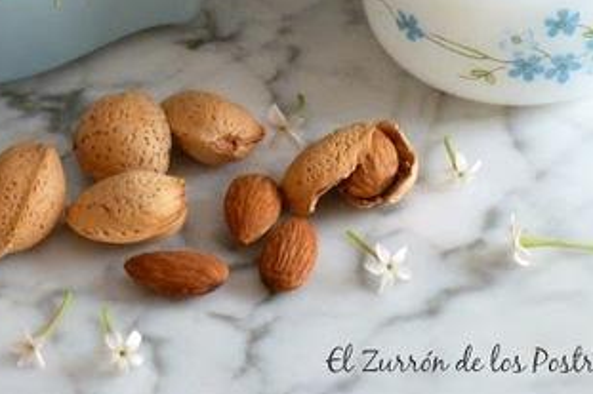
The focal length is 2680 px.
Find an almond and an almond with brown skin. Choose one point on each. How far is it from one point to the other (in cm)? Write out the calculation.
Almond: at (349, 160), depth ≈ 60.9 cm
Almond with brown skin: at (130, 208), depth ≈ 60.0 cm
Difference across the image ≈ 5.0 cm
Depth difference = 60.9 - 60.0 = 0.9 cm
Straight-line distance = sqrt(difference across the image^2 + depth difference^2) = sqrt(5.0^2 + 0.9^2) = 5.1 cm
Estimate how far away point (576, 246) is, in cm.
60.6
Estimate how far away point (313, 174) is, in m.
0.609
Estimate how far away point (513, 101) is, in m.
0.633
